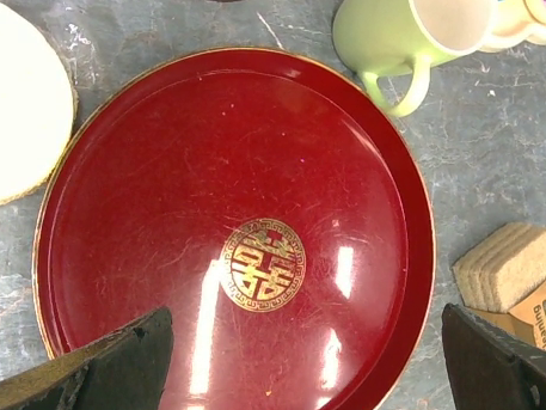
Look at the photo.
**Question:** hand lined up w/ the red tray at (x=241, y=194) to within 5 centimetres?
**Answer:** No

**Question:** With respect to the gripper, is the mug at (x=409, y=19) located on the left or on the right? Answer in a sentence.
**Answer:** Relative to the gripper, the mug at (x=409, y=19) is on the right.

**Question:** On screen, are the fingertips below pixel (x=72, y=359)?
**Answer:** No.

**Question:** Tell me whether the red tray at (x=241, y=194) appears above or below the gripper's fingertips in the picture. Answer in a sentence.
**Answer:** The red tray at (x=241, y=194) appears above the gripper's fingertips in the picture.

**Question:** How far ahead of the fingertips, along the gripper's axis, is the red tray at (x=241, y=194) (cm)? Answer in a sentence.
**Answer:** The axial distance from the jaws to the red tray at (x=241, y=194) is 17.2 centimetres.

